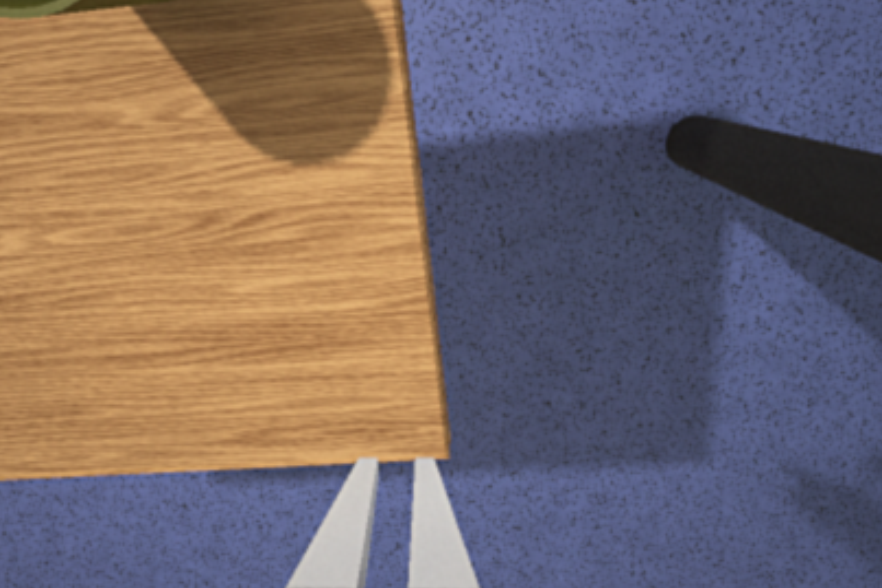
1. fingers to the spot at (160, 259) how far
Approx. 9.1 in
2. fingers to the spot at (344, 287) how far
Approx. 7.1 in
